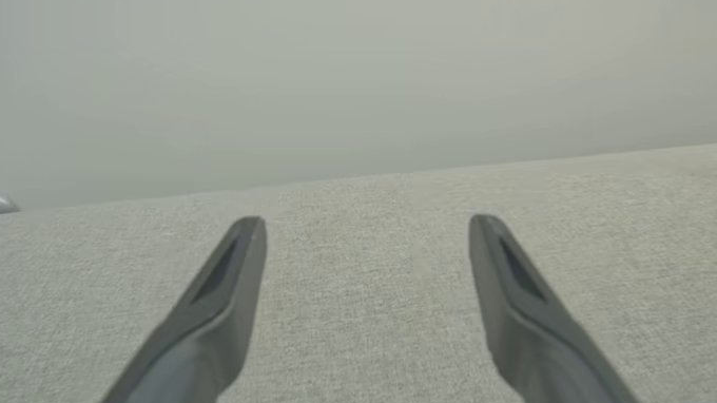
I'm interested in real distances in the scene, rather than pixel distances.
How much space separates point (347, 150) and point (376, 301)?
383 millimetres

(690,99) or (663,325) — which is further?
(690,99)

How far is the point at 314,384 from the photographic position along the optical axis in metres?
0.223

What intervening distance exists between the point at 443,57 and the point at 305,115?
6.71 inches

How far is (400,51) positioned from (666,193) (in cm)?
31.2

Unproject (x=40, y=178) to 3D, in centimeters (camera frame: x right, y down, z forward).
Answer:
(-39.2, -2.8, 61.7)

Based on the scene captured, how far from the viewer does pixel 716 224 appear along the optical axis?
0.320 m

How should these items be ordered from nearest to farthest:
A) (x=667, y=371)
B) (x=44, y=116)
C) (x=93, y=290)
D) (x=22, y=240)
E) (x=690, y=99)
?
(x=667, y=371) < (x=93, y=290) < (x=22, y=240) < (x=44, y=116) < (x=690, y=99)

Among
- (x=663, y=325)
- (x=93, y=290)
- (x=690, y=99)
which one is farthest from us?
(x=690, y=99)

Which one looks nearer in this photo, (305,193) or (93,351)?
(93,351)

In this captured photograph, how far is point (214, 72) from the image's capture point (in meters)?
0.563

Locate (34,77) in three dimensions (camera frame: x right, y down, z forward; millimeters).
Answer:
(-356, -137, 548)

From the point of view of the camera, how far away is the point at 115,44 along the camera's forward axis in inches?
21.15

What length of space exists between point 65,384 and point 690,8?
0.677m

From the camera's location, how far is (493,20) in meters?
0.559

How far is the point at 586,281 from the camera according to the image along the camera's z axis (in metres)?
0.275

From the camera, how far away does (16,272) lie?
30.1cm

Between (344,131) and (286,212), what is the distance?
0.925ft

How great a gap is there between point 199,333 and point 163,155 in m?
0.586

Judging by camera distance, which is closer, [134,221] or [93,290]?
[93,290]

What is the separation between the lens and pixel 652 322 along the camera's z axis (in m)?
0.249

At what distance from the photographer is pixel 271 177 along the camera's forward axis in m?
0.643

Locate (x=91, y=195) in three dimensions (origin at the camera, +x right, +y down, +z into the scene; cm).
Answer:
(-33.7, -0.8, 63.6)
